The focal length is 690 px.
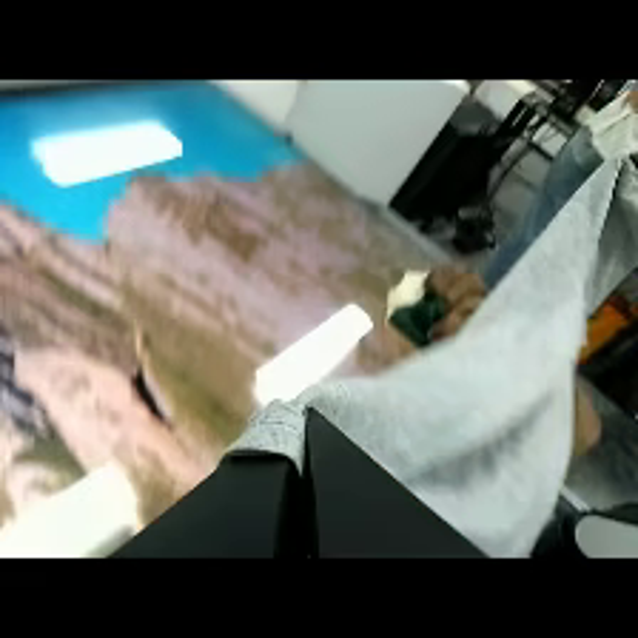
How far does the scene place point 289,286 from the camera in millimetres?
1007

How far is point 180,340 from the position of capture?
2.694 feet

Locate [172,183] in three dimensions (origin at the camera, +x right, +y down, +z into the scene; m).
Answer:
(-0.187, -0.220, 1.028)

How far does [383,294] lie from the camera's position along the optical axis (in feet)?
3.647

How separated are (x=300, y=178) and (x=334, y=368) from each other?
43.9 cm

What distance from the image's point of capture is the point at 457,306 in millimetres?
1056

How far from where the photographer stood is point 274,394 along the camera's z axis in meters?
0.838

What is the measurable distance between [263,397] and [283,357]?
0.083 meters

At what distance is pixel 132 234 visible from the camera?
906mm

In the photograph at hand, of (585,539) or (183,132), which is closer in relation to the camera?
(585,539)

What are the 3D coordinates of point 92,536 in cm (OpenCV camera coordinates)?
(-18.1, 18.3, 60.4)

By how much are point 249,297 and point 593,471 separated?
0.618m

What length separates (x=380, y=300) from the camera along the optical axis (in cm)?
109.7

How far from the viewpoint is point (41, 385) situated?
26.97 inches

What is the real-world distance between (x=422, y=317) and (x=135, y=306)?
1.464ft

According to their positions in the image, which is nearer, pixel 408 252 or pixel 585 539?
pixel 585 539

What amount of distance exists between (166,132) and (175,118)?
5.7 centimetres

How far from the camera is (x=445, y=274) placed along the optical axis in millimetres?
1088

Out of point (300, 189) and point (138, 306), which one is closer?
point (138, 306)

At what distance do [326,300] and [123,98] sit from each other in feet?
1.570

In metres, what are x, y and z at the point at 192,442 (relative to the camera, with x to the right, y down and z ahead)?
(-0.112, 0.121, 0.731)
